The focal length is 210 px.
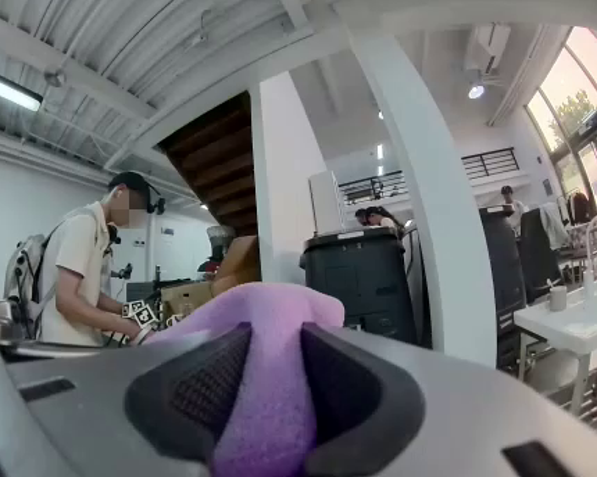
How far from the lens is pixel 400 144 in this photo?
2.783ft

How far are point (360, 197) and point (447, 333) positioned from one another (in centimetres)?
596.0

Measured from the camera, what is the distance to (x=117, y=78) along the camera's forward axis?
115.3cm

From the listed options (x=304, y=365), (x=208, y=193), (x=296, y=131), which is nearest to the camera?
(x=304, y=365)

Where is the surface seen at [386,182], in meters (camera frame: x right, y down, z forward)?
(2.675, -1.652, 6.023)

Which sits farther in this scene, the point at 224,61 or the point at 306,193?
the point at 306,193

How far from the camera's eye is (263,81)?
4.616 ft

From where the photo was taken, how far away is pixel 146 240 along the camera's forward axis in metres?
2.995

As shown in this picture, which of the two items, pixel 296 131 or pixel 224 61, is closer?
pixel 224 61

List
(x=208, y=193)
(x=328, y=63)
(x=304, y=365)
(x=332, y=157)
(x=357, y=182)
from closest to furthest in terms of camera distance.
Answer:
(x=304, y=365), (x=208, y=193), (x=328, y=63), (x=332, y=157), (x=357, y=182)

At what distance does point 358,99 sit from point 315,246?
421.8cm

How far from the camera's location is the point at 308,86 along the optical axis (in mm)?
3391

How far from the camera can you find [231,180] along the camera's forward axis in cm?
248.9

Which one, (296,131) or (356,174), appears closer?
(296,131)

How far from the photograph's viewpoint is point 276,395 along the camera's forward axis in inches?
3.71

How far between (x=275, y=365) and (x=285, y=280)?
46.40 inches

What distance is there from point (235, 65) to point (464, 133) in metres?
6.233

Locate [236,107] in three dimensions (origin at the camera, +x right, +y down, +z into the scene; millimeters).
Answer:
(-580, -1271, 1752)

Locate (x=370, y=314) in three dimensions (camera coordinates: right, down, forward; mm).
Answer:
(358, 377, 1012)

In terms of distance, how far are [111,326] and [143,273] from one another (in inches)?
116.06

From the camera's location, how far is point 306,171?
2.256 m

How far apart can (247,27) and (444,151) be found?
1.596 m

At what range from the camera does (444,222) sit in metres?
0.712
